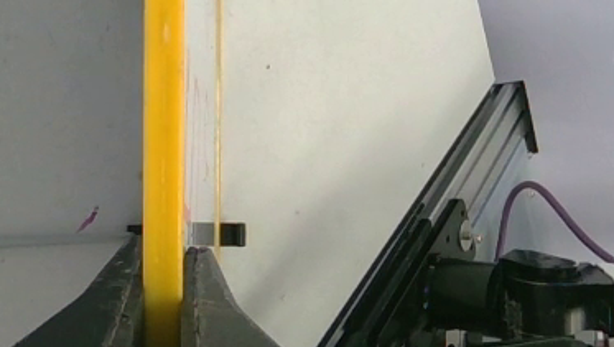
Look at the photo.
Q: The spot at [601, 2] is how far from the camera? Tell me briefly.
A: 752 millimeters.
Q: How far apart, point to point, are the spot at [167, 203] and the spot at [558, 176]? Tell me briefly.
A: Roughly 840 millimeters.
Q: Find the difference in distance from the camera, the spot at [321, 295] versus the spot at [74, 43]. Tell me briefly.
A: The gap is 186 millimeters.
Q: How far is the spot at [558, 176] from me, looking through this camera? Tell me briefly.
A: About 892 millimeters.
